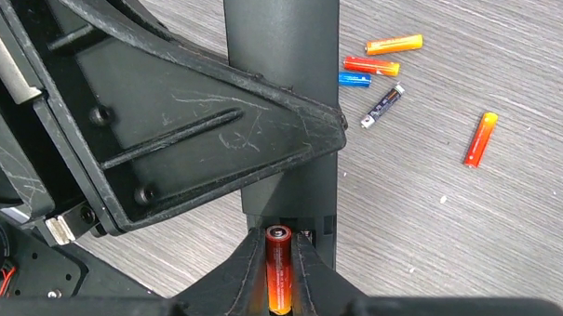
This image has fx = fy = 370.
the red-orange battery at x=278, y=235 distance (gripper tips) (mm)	14
